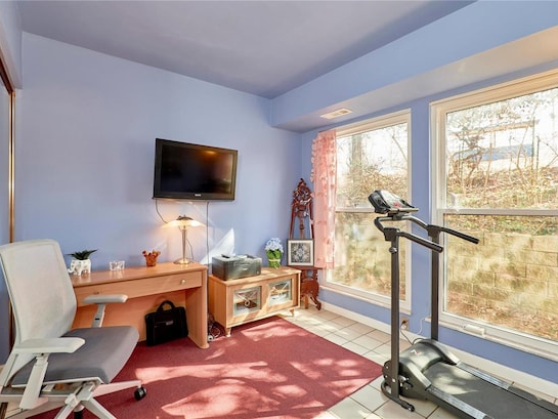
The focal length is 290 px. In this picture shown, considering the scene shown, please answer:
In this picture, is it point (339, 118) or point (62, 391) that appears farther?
point (339, 118)

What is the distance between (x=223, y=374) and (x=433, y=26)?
2.97m

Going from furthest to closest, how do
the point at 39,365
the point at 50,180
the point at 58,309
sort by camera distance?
the point at 50,180 > the point at 58,309 > the point at 39,365

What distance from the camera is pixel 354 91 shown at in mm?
2626

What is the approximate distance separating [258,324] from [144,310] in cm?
118

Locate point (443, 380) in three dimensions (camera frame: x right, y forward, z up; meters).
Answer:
(1.05, 1.91, -1.09)

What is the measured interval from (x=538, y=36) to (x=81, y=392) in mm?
3122

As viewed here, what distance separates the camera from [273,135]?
11.9ft

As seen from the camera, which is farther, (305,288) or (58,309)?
(305,288)

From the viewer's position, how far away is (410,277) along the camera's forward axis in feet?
9.16

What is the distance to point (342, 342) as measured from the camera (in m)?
2.72

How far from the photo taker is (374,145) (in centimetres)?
322

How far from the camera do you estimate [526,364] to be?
214 centimetres

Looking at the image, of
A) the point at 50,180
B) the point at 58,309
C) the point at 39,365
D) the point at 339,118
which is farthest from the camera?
the point at 339,118

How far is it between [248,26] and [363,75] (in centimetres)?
108

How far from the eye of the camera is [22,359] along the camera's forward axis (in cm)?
132

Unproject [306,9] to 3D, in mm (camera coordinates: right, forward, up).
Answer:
(180, 1953, 1349)

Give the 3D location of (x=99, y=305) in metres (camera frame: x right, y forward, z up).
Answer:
(-1.22, 1.87, -0.65)

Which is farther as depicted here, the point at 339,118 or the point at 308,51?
the point at 339,118

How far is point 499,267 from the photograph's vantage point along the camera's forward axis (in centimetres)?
239

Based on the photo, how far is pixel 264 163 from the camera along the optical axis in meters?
3.52

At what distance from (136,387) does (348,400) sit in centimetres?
142

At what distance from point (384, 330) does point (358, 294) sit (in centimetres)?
43
